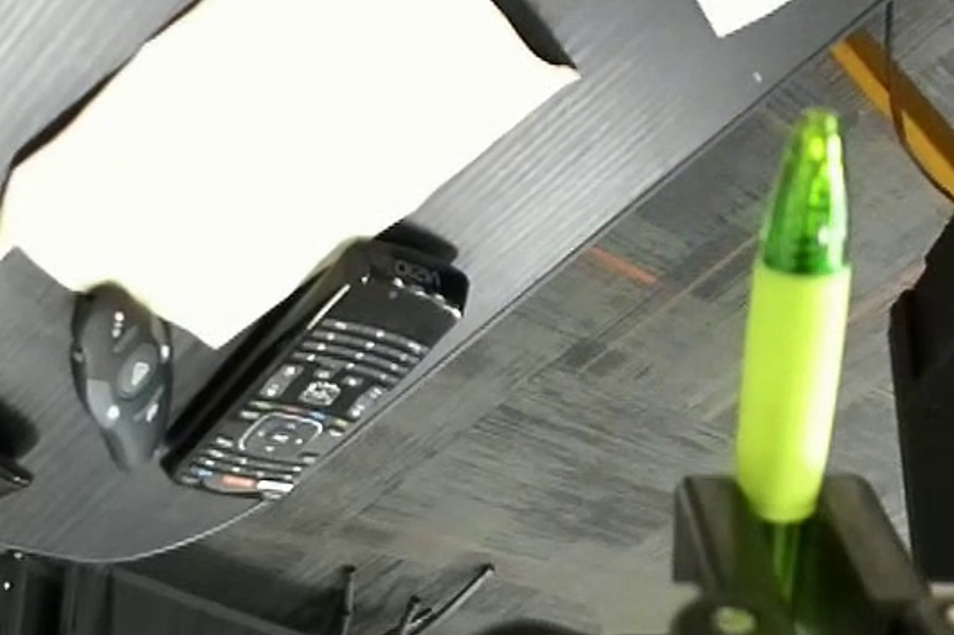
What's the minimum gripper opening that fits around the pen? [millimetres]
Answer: 11 mm
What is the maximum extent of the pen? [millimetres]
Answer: 49 mm
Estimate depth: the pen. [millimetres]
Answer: 153 mm
